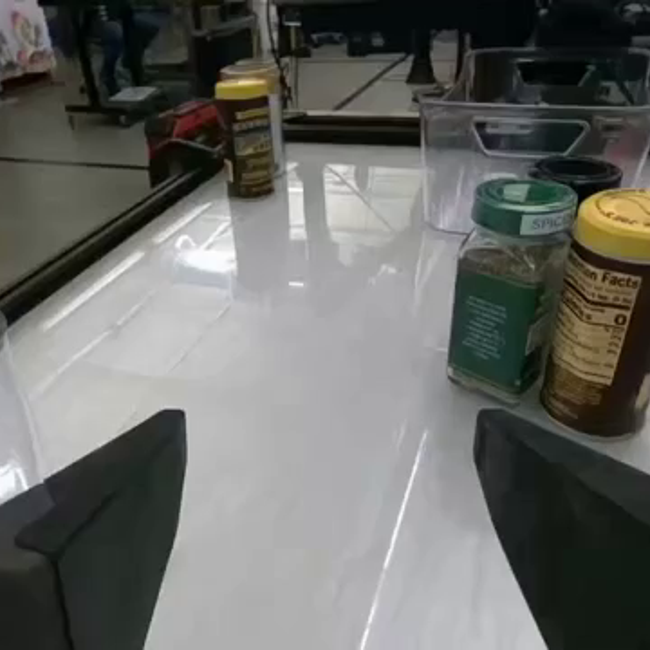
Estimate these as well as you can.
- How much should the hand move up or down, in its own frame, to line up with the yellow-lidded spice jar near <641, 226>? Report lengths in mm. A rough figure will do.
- You need 17 mm up.
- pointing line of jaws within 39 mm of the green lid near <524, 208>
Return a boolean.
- False
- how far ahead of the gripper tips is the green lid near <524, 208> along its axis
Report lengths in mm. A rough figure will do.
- 158 mm.
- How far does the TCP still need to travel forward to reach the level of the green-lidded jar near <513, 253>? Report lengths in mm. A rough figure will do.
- The green-lidded jar near <513, 253>: 163 mm.
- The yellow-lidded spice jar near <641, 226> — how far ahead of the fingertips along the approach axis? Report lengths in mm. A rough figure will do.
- Estimated 132 mm.
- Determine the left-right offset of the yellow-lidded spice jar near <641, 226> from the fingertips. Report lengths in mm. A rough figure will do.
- Probably 131 mm right.
